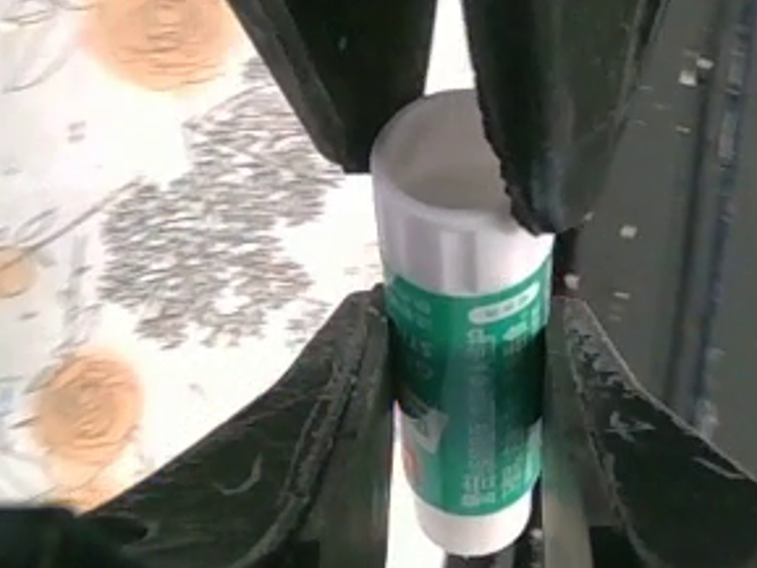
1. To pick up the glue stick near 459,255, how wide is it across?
About 1.8 centimetres.
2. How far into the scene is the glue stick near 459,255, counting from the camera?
11.7 centimetres from the camera.
